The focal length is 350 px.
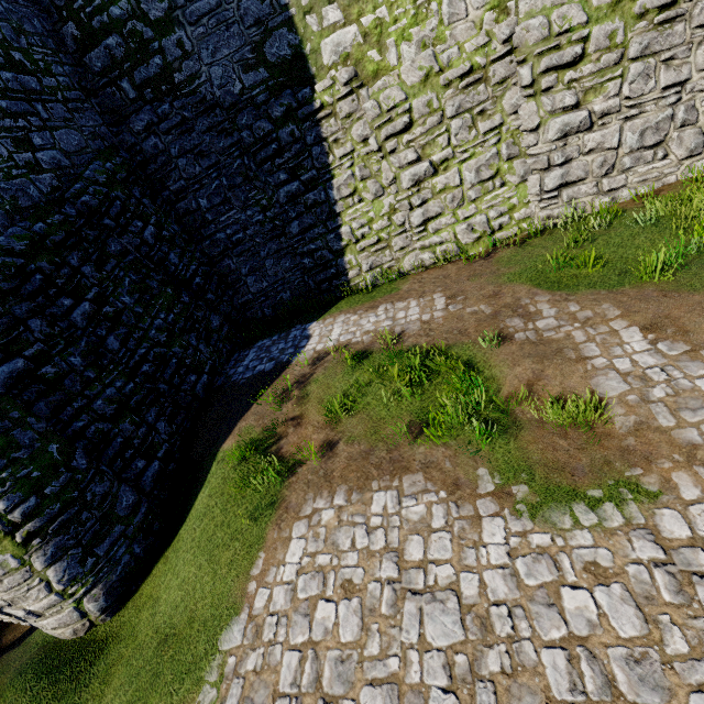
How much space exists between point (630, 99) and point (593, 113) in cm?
83

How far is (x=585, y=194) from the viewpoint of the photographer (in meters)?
9.27

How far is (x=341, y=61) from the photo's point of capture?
29.9ft

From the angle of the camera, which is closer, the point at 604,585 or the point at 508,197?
the point at 604,585

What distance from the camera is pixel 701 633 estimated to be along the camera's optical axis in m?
3.02

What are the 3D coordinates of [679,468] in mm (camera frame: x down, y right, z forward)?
(1338, 3773, 4059)

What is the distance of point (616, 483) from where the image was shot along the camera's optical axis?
4.21m

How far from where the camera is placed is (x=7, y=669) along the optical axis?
574cm

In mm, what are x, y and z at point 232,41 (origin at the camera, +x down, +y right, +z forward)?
(-8056, -3094, 9125)

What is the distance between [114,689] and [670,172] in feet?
49.7

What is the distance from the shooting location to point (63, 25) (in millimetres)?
9312

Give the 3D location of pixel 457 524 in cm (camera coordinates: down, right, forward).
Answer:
(222, 136, 455)

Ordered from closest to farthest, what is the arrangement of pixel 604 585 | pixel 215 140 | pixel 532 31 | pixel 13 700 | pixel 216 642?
pixel 604 585 → pixel 216 642 → pixel 13 700 → pixel 532 31 → pixel 215 140

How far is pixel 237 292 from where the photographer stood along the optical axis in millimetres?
11633

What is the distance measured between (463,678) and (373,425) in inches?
147

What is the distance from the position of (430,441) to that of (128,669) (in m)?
5.48

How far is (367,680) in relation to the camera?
362 cm

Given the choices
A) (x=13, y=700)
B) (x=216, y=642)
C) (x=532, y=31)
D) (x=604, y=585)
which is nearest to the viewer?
(x=604, y=585)

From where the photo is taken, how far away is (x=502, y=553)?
4074 millimetres

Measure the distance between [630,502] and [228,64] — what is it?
12.6 m

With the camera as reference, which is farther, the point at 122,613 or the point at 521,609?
the point at 122,613

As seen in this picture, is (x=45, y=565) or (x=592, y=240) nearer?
(x=45, y=565)

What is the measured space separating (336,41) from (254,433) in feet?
32.3
